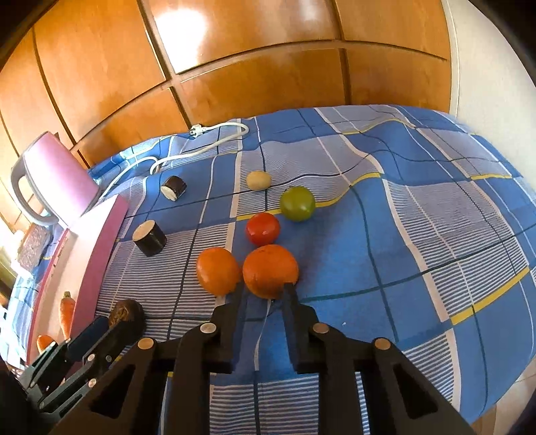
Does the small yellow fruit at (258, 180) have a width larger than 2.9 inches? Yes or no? no
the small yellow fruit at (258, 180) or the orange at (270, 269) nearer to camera orange
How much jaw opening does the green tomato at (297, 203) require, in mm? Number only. 33
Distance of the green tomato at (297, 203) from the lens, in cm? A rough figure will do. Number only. 18
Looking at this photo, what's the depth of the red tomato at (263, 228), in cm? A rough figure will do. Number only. 17
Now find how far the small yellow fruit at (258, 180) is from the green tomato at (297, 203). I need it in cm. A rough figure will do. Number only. 7
